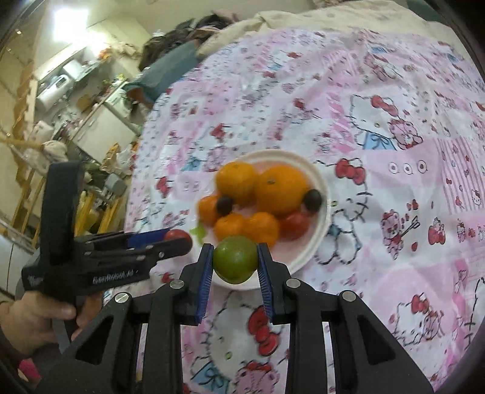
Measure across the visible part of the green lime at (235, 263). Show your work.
Actual size ~ 3.2 cm
Edge pixels: (235, 235), (235, 284)
Size in the image = 284 - 235 = 49 px
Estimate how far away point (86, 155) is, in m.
1.71
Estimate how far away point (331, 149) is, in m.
0.22
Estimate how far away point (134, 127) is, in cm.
229.3
